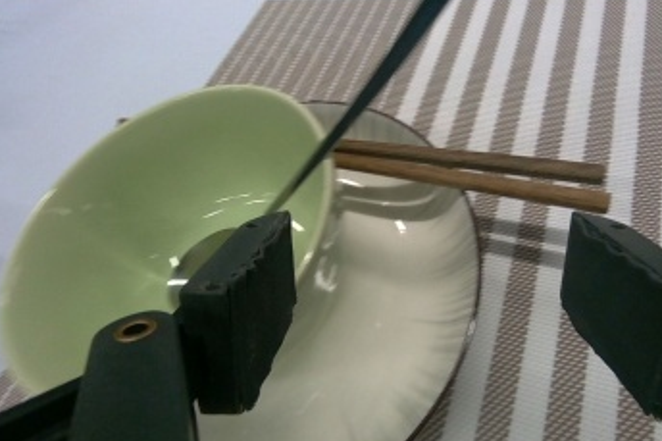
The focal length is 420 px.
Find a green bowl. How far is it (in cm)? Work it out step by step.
Position in the image: (187, 172)
Edge pixels: (78, 162), (177, 261)
Size in pixels = √((177 - 78)² + (261 - 162)²) = 140 px
Actual size ≈ 5.7 cm
Depth = focal length · actual size / size in pixels = 420 · 5.7 / 140 = 17.1 cm
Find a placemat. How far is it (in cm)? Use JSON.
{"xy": [555, 76], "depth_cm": 23.1}
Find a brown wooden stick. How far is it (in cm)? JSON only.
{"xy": [589, 201], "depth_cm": 14.7}
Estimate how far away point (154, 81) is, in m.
0.316
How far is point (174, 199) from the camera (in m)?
0.191
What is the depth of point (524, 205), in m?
0.195
